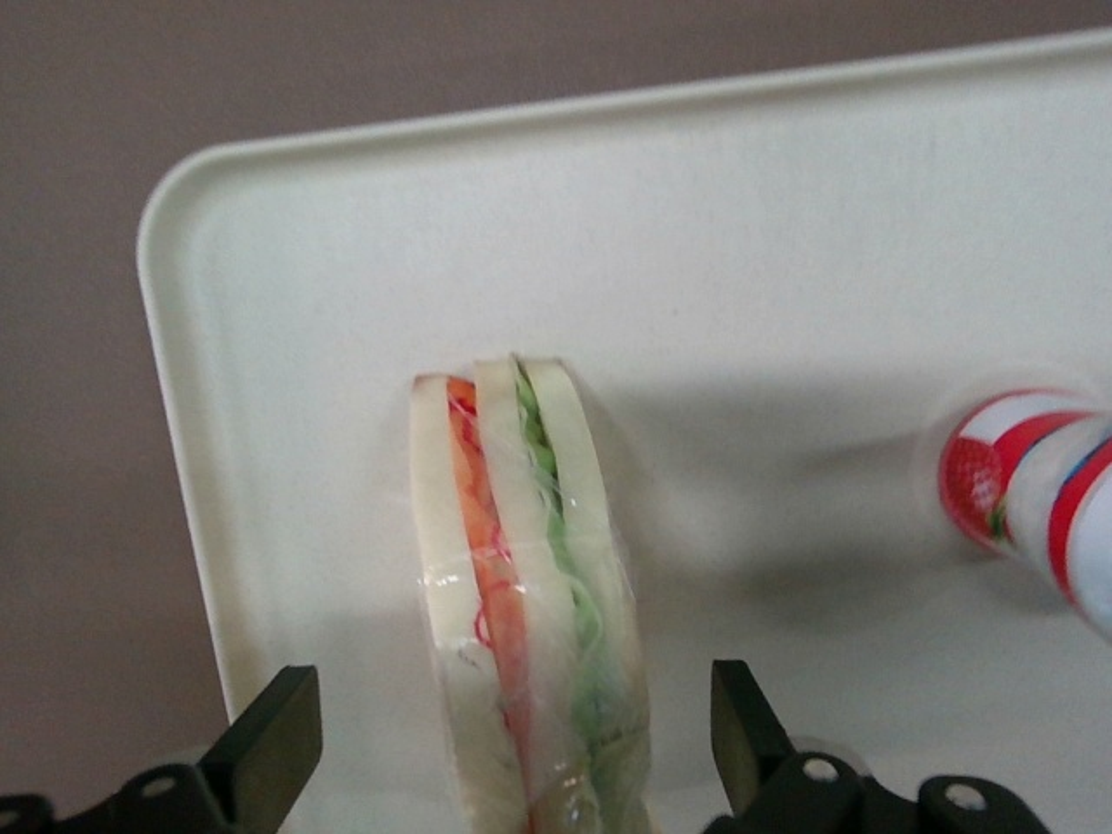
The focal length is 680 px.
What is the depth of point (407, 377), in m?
0.209
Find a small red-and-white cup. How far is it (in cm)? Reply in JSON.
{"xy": [1025, 489], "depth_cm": 16.3}
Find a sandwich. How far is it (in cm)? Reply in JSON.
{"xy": [530, 593], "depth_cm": 14.2}
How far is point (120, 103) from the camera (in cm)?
20.3
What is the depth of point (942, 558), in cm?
20.9
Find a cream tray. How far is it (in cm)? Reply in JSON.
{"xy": [782, 261], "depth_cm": 19.6}
